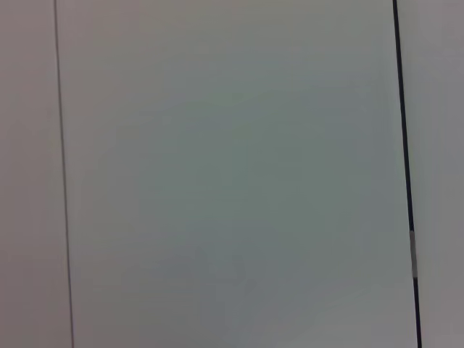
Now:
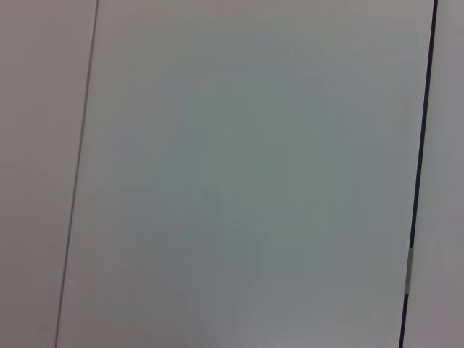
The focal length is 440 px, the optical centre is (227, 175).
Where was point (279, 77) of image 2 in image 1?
[249, 79]
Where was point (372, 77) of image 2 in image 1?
[341, 63]
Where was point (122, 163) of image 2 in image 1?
[108, 193]
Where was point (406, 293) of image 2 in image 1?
[415, 277]
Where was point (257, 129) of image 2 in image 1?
[236, 136]
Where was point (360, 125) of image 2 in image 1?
[338, 115]
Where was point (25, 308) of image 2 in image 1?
out of view
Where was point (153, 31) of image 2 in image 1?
[116, 55]
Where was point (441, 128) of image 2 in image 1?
[421, 104]
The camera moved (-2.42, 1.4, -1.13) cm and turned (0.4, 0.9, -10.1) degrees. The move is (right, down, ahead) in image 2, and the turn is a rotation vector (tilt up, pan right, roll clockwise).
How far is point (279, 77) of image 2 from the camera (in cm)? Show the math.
Same point in image 1: (249, 79)
Lens distortion: small
Corrected for the turn = (249, 79) rotated by (-0.4, -0.9, 10.1) degrees = (258, 87)
Shift in x = 258 − 279 = -21 px
Pixels from centre = 258 − 227 = 31 px
Depth = (focal length × move right − pixels from centre × move ahead) / shift = (440 × (-2.42) − 31 × (-1.13)) / (-21) = (-1064.8 − (-35.03)) / (-21) = -1029.77 / (-21) = 49.0 cm
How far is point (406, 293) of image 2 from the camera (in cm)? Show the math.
Same point in image 1: (415, 277)
Lens distortion: small
Corrected for the turn = (415, 277) rotated by (-0.4, -0.9, 10.1) degrees = (386, 310)
Shift in x = 386 − 406 = -20 px
Pixels from centre = 386 − 227 = 159 px
Depth = (focal length × move right − pixels from centre × move ahead) / shift = (440 × (-2.42) − 159 × (-1.13)) / (-20) = (-1064.8 − (-179.67)) / (-20) = -885.13 / (-20) = 44.3 cm
